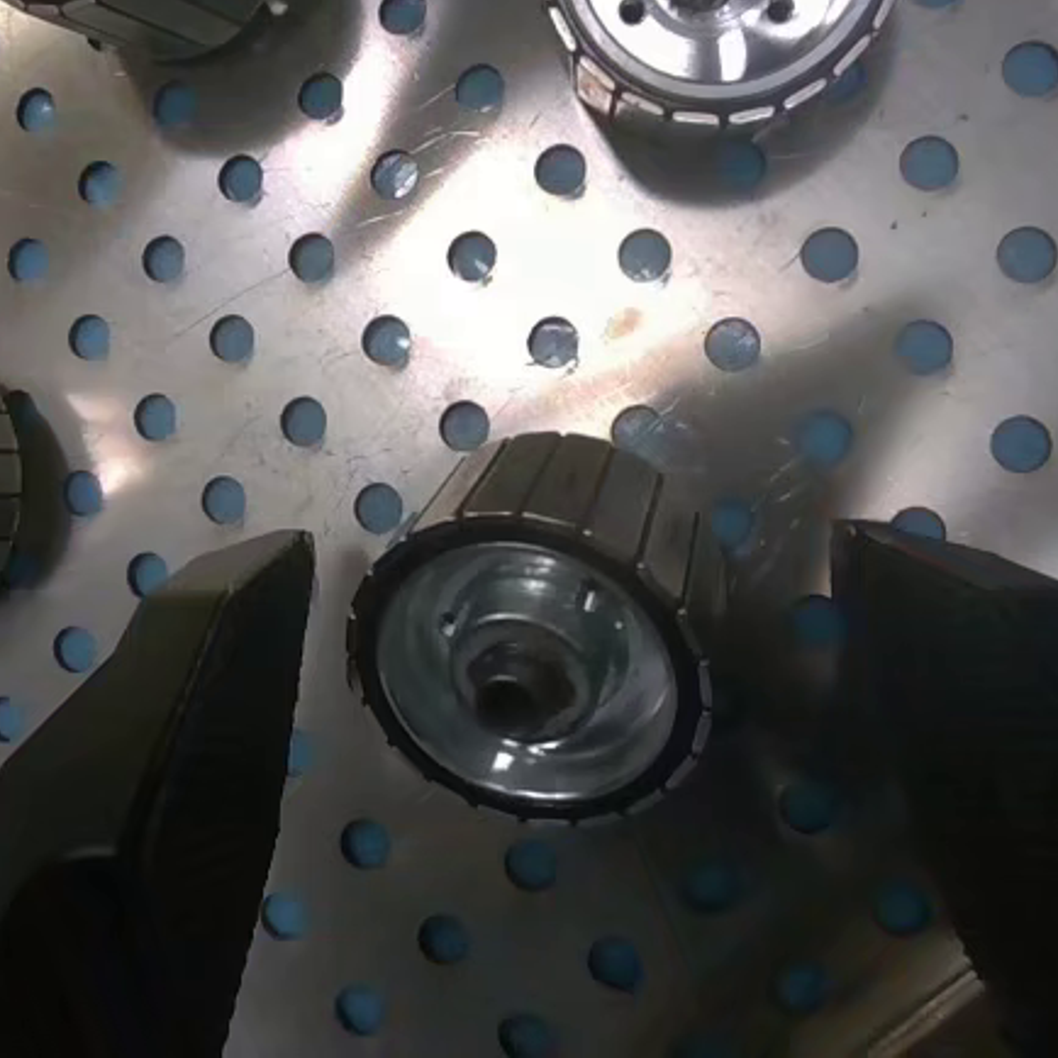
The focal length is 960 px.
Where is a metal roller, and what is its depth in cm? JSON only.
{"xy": [530, 632], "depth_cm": 8.8}
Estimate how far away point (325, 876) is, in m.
0.117
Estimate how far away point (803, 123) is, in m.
0.107
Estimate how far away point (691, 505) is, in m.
0.106
